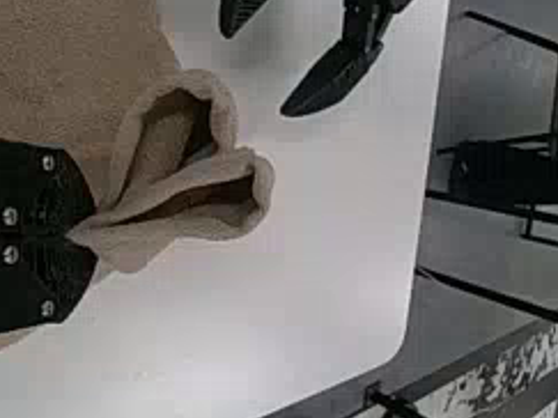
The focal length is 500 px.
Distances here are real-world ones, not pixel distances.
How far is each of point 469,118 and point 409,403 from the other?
1.367 m

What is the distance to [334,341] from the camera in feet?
1.843

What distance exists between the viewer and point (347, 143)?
0.514m

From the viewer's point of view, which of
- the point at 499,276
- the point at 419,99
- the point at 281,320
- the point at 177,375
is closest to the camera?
the point at 177,375

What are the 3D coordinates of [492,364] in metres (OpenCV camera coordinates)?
(1.270, 0.926, 2.954)

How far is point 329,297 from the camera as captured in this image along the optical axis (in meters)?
0.541

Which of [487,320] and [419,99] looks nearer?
[419,99]

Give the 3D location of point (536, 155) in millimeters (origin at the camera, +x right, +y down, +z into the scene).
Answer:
(961, -200, 1896)

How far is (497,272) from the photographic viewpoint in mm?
2749

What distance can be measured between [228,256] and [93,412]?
16.7 centimetres

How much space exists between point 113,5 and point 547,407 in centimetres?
441.6

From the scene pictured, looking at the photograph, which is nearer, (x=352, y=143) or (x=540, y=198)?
(x=352, y=143)

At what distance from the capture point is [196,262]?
1.376 ft

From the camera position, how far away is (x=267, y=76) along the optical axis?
1.422 ft

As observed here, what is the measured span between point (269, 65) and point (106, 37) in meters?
0.149

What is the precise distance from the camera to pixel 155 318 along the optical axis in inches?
15.83

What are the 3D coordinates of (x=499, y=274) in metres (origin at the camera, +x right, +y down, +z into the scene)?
(1.216, 0.364, 2.767)

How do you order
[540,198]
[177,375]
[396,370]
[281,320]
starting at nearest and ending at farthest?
[177,375], [281,320], [540,198], [396,370]

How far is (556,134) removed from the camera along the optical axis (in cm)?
178.0

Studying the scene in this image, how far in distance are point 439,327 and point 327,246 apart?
2.121 metres

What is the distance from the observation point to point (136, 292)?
0.386 m

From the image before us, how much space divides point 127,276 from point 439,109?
6.247 ft

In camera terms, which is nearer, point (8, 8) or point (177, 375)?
point (8, 8)
